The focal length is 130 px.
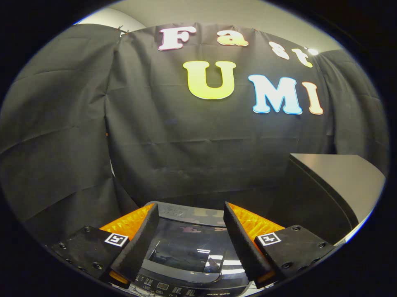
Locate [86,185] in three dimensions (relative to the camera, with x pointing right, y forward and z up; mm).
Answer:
(-524, 432, -195)

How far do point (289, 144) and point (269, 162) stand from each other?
0.19 m

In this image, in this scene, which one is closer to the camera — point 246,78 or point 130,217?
point 130,217

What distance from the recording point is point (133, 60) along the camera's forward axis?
0.51 metres

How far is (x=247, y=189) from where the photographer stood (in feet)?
2.36

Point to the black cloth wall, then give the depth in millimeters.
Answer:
[195, 148], 672 millimeters

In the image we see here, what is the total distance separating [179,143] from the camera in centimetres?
65.8

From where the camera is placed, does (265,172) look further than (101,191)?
Yes

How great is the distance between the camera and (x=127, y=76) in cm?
51.9

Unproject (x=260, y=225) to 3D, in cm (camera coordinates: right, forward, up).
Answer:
(5.5, 8.6, -7.6)

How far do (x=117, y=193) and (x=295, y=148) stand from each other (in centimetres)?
109.1

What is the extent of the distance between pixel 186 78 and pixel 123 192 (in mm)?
781

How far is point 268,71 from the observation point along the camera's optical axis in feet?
1.94

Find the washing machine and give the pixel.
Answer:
(190, 284)

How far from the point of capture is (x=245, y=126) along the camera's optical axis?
0.67m

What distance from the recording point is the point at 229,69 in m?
0.61

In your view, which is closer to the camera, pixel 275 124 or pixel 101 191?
pixel 101 191

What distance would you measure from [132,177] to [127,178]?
0.04m

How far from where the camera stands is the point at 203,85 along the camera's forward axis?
2.048 feet
